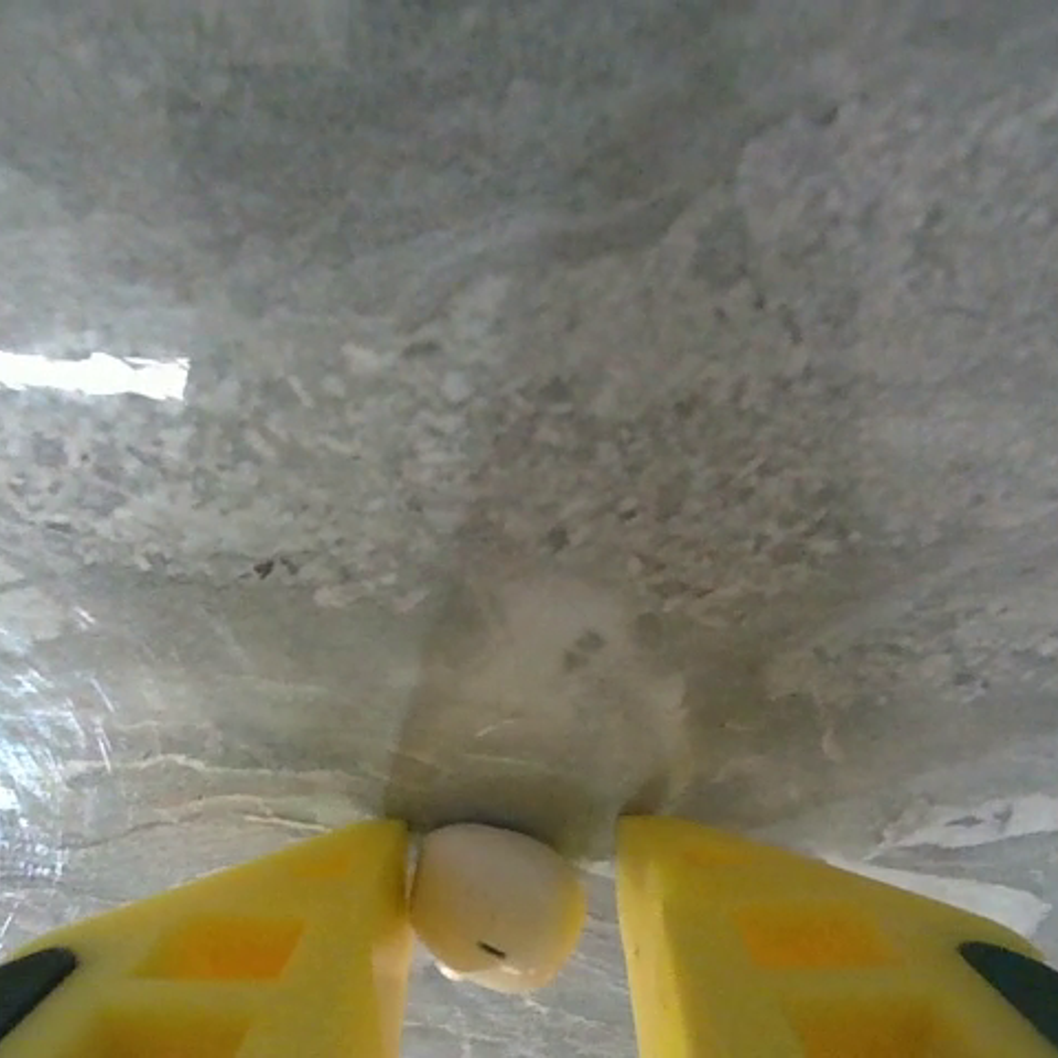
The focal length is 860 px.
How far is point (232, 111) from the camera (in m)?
0.045
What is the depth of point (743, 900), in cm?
7.1
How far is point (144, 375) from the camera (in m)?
0.056
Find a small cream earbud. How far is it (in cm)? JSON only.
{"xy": [497, 900], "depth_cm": 8.5}
